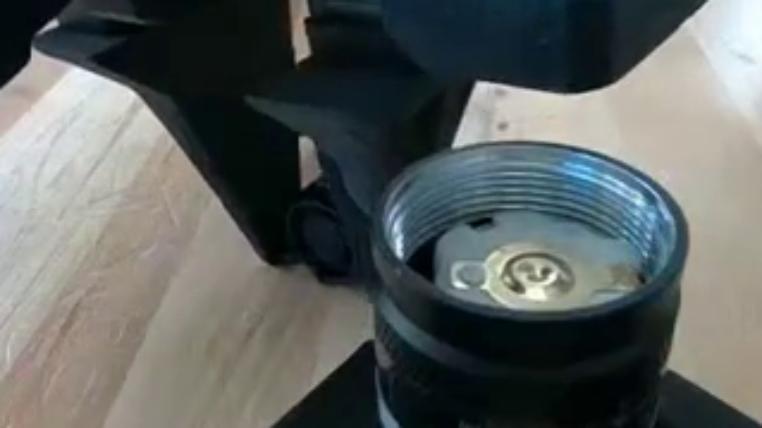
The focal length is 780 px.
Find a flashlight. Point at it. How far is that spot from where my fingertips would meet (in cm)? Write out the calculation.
Where the fingertips would meet: pixel (491, 377), depth ≈ 11.0 cm
Flashlight: pixel (533, 237), depth ≈ 7.9 cm
Ahead = object depth - fingertip depth = 7.9 - 11.0 = -3.1 cm
Right of the fingertips ≈ 0.2 cm
Down from the fingertips ≈ -1.9 cm
Straight-line distance = √(ahead² + right² + down²) = √((-3.1)² + 0.2² + (-1.9)²) = 3.6 cm
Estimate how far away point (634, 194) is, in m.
0.078
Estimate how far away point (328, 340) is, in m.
0.190
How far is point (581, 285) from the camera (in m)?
0.073
